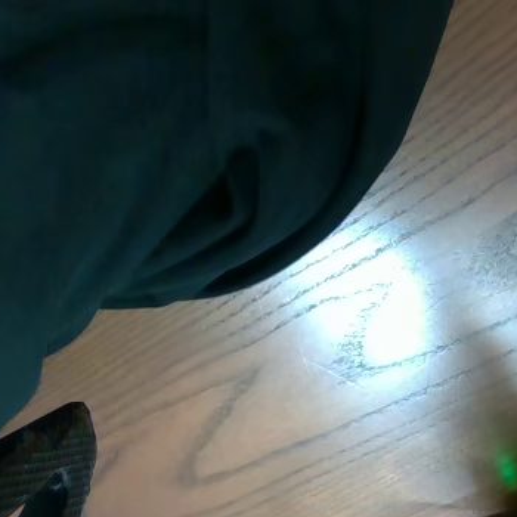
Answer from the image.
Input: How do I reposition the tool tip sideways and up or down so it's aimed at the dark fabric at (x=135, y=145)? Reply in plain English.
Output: Jog 3.2 in left and 1.3 in up.
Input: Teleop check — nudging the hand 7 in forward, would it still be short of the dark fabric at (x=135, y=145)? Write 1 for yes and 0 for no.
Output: 0
